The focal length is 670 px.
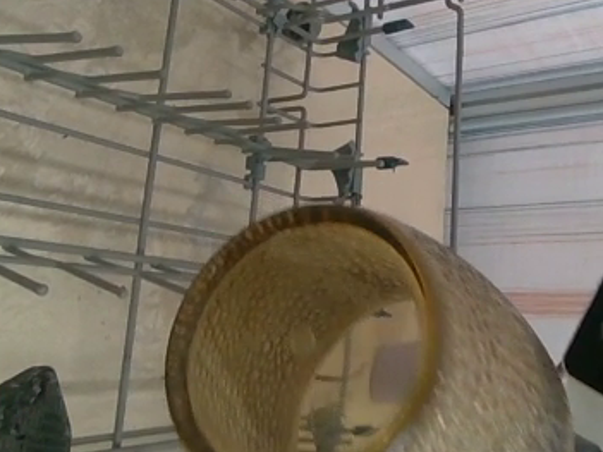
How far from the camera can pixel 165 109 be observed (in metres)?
0.416

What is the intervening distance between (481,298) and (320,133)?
1.589ft

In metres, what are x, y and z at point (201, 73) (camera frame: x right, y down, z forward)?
(-0.071, -0.110, 0.484)

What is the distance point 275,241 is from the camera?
0.126m

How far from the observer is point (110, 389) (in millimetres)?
422

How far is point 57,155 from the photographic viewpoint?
39.4cm

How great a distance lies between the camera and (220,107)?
491 mm

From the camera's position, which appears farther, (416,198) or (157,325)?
(416,198)

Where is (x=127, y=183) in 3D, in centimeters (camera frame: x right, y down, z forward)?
(-10.7, -2.8, 43.2)

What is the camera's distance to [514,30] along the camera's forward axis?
687mm

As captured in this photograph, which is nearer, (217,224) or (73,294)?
(73,294)

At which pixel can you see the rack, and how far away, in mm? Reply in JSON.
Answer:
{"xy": [160, 124], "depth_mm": 438}

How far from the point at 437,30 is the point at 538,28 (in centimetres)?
10.9

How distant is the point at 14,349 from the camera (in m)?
0.374

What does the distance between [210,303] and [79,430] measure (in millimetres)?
318

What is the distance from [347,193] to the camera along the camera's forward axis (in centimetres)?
48.8

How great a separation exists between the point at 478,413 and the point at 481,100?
2.549 ft

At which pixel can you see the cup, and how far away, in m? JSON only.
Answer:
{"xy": [399, 442], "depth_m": 0.101}
